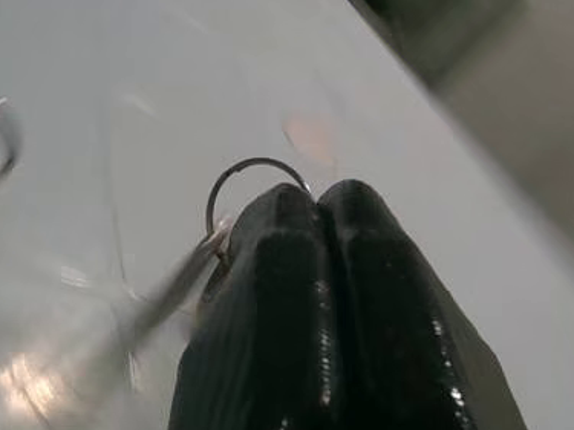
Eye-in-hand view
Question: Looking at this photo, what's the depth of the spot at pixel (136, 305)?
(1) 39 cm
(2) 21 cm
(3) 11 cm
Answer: (2)

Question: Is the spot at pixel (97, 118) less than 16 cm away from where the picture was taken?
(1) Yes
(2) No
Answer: (2)

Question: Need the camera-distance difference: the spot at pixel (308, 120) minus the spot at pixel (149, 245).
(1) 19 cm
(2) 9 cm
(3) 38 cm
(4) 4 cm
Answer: (1)

